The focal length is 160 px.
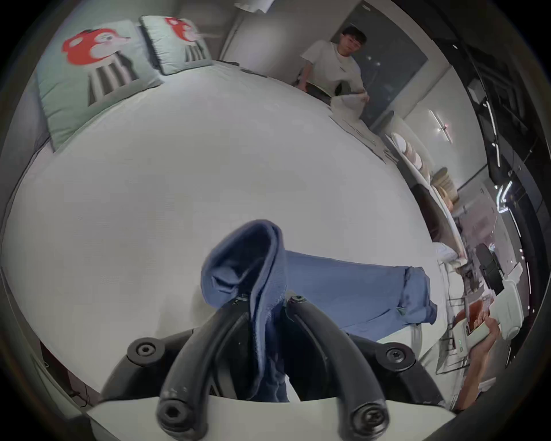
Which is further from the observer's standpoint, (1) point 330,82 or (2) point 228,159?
(1) point 330,82

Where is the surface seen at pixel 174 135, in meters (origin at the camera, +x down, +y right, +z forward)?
(-0.162, -0.195, 0.247)

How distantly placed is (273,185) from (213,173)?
10.4 centimetres

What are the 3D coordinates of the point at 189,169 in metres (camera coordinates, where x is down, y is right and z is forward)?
(-0.079, -0.137, 0.226)

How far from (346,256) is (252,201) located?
187 mm

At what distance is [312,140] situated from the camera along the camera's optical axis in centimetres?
44.9

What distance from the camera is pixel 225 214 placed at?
0.705 ft

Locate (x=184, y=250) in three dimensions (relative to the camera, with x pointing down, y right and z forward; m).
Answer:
(0.035, -0.107, 0.170)

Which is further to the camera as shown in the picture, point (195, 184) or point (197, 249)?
point (195, 184)

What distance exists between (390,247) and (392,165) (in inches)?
32.32

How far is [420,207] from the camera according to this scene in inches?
53.43

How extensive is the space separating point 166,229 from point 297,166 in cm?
27.6

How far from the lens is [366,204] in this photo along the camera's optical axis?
0.40 meters

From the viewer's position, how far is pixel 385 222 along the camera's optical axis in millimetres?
400

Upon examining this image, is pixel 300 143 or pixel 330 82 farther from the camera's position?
pixel 330 82

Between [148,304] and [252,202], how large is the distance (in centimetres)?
19.4

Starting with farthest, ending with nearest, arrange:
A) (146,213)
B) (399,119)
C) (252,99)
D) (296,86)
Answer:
(399,119) → (296,86) → (252,99) → (146,213)

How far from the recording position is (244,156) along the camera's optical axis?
288 millimetres

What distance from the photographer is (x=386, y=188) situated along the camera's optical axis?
21.50 inches

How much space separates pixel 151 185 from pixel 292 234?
0.22 m

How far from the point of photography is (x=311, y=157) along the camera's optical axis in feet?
1.27

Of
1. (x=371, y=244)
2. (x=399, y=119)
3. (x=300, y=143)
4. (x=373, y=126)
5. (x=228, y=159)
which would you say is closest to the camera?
(x=228, y=159)

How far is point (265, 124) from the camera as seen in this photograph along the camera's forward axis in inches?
15.33
